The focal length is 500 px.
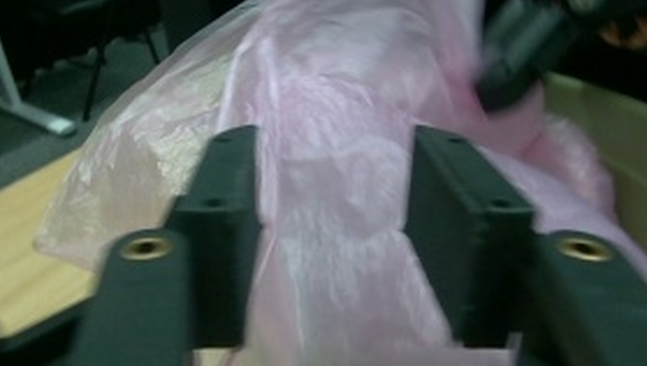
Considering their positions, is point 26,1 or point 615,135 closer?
point 615,135

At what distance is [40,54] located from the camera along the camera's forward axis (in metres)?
2.122

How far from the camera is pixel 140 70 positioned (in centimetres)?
225.5

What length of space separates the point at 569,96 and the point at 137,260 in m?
0.251

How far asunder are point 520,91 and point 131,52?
8.334 ft

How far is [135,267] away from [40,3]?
208.4cm

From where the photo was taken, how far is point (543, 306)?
70 mm

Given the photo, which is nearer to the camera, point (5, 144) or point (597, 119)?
point (597, 119)

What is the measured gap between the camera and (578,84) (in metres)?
0.258

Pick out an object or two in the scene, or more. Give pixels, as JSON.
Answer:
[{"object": "pink film", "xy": [325, 105]}]

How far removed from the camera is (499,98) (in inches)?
7.54

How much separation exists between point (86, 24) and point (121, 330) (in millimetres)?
2565

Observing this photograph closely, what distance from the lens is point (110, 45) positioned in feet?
8.192

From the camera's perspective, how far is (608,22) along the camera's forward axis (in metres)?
0.181

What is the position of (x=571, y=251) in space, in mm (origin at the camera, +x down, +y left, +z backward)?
(9, -34, -73)

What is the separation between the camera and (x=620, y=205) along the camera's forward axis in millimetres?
251

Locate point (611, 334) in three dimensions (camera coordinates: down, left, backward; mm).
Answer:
(16, -31, -56)

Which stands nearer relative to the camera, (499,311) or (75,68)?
(499,311)
